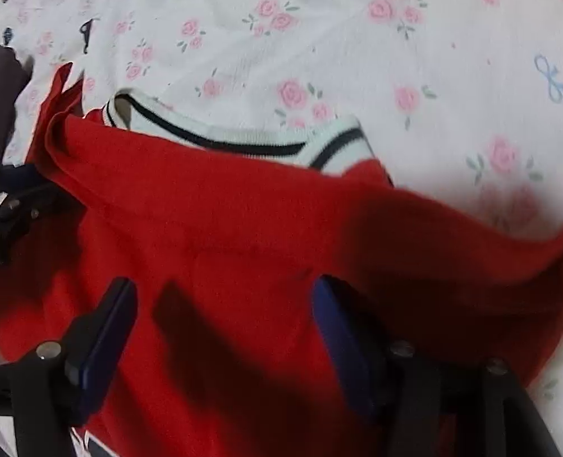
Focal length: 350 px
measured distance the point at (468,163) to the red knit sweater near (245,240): 3.3 in.
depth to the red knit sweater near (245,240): 4.7 in.
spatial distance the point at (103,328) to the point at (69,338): 0.4 in.
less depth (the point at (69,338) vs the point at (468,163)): The point at (69,338).
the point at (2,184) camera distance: 6.6 in.
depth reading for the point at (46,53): 10.1 in.
